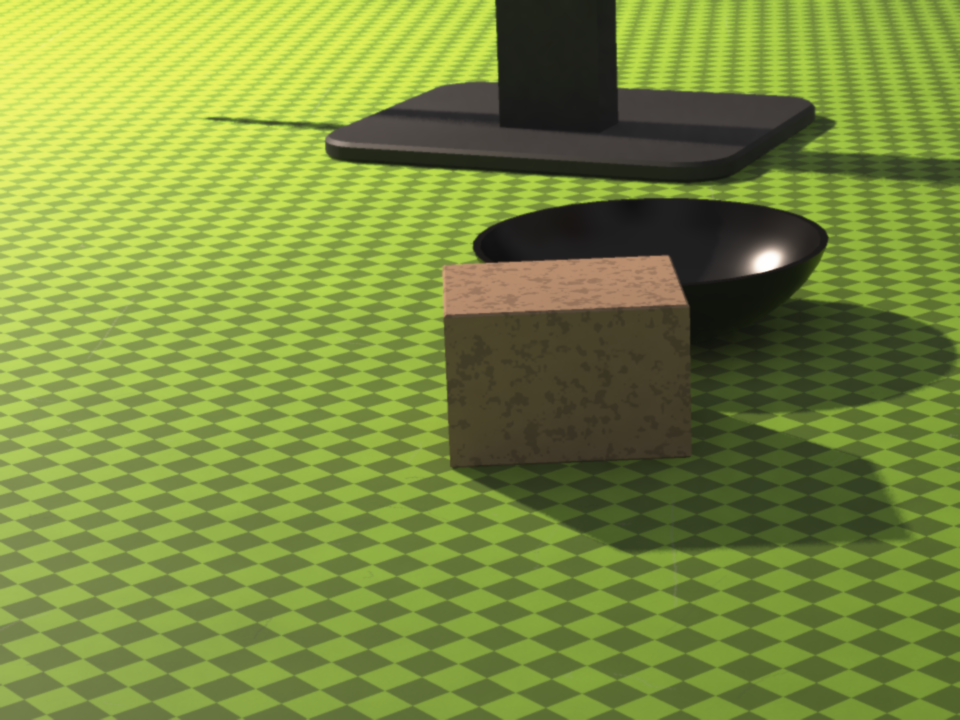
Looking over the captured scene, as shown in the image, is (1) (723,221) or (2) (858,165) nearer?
(1) (723,221)

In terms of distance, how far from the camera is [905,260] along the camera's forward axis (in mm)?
964

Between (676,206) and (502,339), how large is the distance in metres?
0.224

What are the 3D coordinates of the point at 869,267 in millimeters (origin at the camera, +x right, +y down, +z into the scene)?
(158, -37, 956)

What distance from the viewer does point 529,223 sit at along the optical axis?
3.030ft

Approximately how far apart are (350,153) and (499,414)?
18.15 inches

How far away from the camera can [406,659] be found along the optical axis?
24.00 inches

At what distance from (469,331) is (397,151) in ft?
1.468

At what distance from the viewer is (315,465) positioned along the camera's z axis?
0.754 m

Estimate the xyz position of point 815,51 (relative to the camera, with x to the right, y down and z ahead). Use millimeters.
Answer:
(203, -187, 1431)

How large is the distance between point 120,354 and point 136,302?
0.072m

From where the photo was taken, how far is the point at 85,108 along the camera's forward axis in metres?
1.347

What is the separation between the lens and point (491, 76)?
1.394m

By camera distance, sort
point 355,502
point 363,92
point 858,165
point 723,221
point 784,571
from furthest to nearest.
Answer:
point 363,92, point 858,165, point 723,221, point 355,502, point 784,571

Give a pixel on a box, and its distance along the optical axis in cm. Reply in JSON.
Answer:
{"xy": [566, 361], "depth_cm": 73.6}

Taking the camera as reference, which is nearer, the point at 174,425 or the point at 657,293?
the point at 657,293

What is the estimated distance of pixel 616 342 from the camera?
2.411 ft

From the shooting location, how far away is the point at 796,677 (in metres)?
0.590
